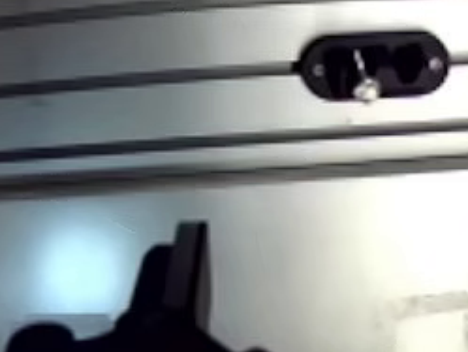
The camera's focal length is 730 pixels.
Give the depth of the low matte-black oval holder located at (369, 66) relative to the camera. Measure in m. approx. 0.481 meters
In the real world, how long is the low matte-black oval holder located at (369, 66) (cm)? approx. 10.9 centimeters
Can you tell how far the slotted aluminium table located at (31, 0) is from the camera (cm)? approx. 47.4 centimeters
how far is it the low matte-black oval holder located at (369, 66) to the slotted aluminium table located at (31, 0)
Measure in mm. approx. 236 millimeters
